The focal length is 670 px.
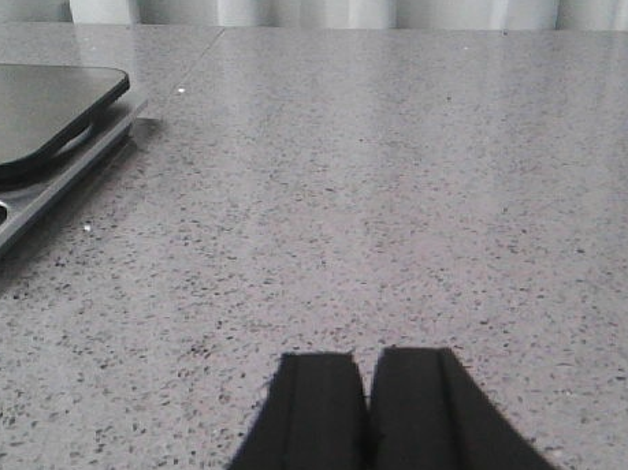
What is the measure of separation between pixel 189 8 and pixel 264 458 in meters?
0.67

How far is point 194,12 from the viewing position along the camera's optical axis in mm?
689

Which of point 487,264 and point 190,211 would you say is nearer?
point 487,264

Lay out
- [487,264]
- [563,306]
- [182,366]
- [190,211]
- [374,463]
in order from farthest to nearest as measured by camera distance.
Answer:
[190,211] → [487,264] → [563,306] → [182,366] → [374,463]

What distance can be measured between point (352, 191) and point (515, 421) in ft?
0.55

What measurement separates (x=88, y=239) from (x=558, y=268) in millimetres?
208

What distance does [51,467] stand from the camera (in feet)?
0.66

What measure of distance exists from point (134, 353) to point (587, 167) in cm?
26.4

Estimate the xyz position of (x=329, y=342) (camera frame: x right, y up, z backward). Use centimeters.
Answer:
(0.6, -3.9, -24.5)

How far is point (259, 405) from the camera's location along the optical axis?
8.62 inches

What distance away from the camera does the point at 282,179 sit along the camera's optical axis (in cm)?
36.4

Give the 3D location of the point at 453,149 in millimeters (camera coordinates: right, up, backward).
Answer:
(83, 51, -395)

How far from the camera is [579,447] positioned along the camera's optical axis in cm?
19.9

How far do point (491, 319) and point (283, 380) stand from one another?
17.3 centimetres

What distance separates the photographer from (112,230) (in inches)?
12.52

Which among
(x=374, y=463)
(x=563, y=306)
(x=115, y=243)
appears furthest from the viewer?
(x=115, y=243)

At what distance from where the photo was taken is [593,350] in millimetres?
237

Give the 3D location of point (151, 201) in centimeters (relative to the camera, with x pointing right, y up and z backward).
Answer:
(-8.1, 1.7, -34.4)

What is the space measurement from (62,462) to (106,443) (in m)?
0.01

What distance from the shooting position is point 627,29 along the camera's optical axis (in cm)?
64.8

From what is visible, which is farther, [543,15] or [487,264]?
[543,15]

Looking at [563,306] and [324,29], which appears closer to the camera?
[563,306]

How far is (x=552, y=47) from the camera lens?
592 millimetres
